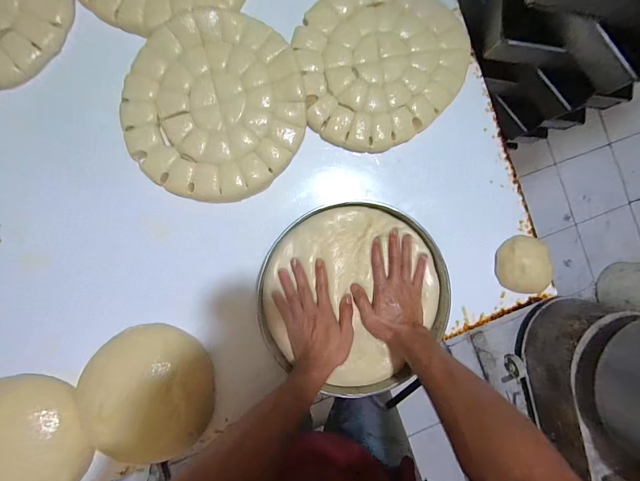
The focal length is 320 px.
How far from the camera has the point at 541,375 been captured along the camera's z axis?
1.287 meters

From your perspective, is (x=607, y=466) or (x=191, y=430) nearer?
(x=191, y=430)

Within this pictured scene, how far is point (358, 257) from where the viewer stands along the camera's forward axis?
1.803ft

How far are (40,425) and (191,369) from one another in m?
0.233

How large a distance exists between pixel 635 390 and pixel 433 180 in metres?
0.873

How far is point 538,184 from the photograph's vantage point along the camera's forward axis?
1.540 meters

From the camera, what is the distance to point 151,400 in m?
0.501

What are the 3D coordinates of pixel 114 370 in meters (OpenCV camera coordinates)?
(-0.315, 0.200, 0.511)

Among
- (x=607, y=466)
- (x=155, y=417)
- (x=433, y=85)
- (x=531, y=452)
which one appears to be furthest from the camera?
(x=607, y=466)

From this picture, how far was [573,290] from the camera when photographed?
1.437 metres

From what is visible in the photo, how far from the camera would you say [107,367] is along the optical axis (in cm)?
51.4

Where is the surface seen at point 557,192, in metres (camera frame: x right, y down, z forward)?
(1.140, -0.229, 1.476)

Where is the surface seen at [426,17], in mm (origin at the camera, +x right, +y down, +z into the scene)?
(194, -403, 561)

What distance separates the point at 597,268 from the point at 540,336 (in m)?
0.496

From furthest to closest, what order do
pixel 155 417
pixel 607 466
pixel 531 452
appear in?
pixel 607 466, pixel 155 417, pixel 531 452

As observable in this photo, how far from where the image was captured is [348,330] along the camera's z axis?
1.709 ft

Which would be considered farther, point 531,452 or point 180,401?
point 180,401

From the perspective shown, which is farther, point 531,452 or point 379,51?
point 379,51

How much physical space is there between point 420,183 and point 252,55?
368 millimetres

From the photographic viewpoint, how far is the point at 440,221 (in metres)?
0.602

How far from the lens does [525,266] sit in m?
0.564

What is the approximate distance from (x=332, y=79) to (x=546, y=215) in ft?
4.803

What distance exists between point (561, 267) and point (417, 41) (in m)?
1.430
